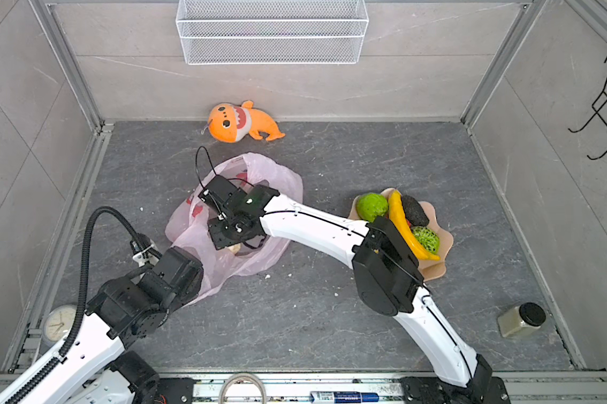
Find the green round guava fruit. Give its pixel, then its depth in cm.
(369, 206), 92.4 cm
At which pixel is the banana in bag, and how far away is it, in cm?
(396, 198), 94.5 cm
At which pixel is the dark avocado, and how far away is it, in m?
(416, 216), 0.932 m
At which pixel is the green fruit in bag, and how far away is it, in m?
(426, 237), 0.885 m
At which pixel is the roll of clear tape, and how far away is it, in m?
(241, 375), 0.761 m
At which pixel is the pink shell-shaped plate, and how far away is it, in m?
(431, 270), 0.887 m
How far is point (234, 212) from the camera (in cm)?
69.4
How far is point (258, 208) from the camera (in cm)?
67.4
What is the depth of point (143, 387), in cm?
64.5
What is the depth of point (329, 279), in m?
0.91
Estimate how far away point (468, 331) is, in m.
0.84
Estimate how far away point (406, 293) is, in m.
0.58
